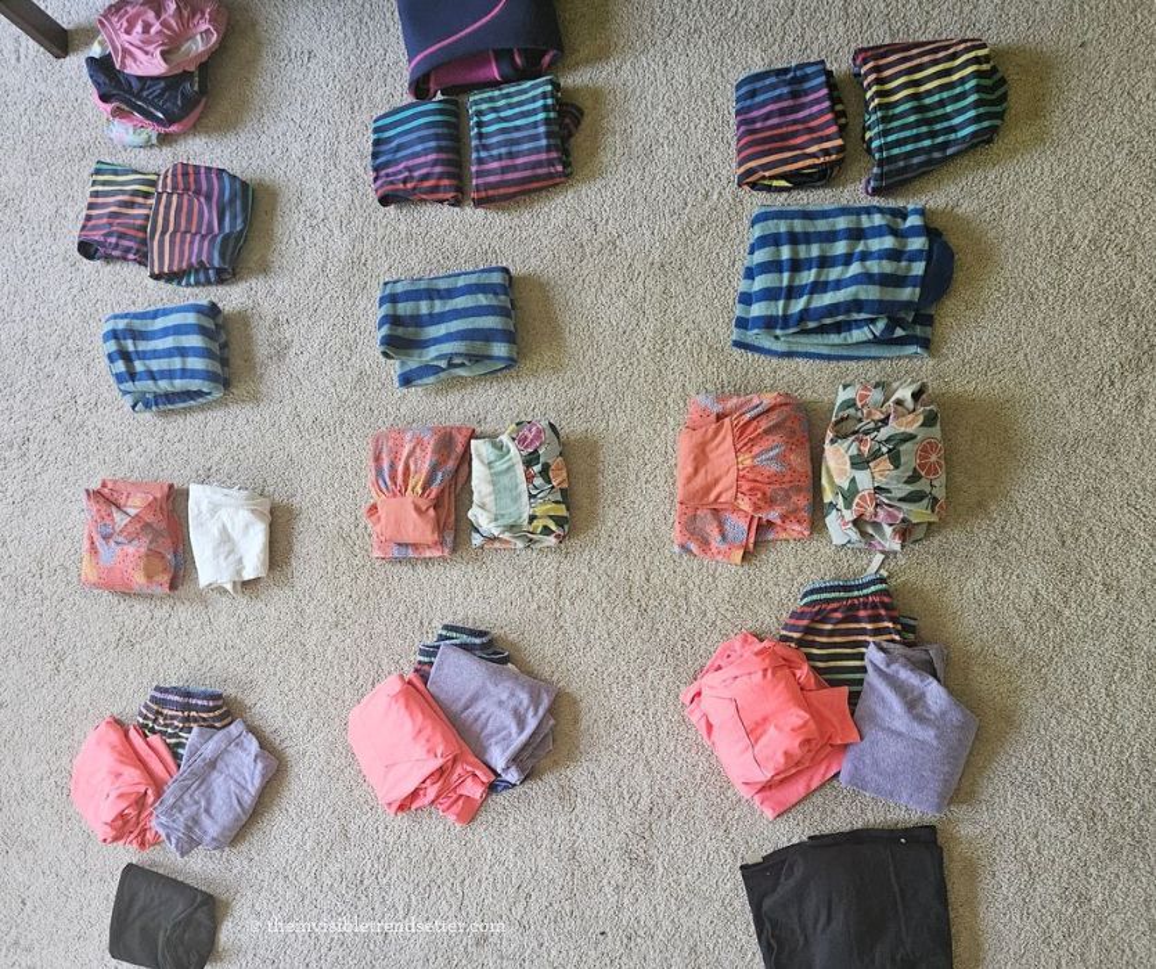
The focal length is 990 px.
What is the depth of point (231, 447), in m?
1.487
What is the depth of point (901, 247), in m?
1.294
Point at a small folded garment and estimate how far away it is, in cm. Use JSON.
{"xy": [842, 283], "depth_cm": 129.8}
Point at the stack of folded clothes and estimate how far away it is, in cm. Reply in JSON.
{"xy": [453, 726], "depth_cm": 138.9}
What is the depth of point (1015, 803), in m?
1.294
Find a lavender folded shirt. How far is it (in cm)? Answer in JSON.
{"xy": [908, 730], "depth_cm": 128.2}
